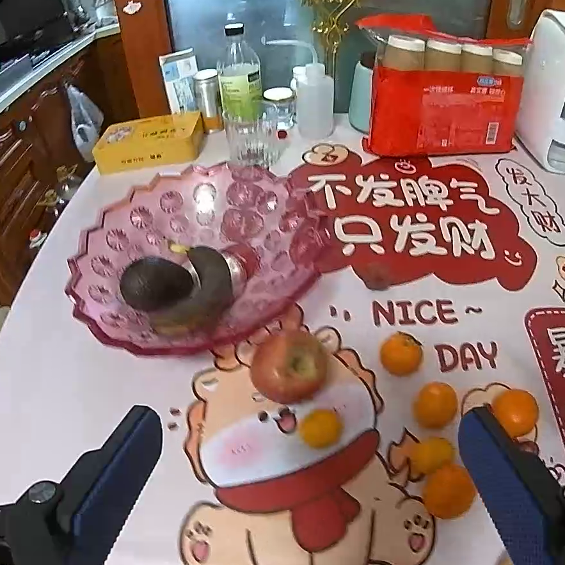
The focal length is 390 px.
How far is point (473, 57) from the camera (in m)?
0.48
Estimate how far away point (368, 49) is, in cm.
61.7
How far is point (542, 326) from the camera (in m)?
0.39
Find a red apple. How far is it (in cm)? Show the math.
Location: (292, 359)
Endpoints: (251, 367), (327, 367)
Apparent span = 327 - 251 = 76 px
Actual span ≈ 6.3 cm
Depth = focal length × actual span / apparent span = 390 × 6.3 / 76 = 32.3 cm
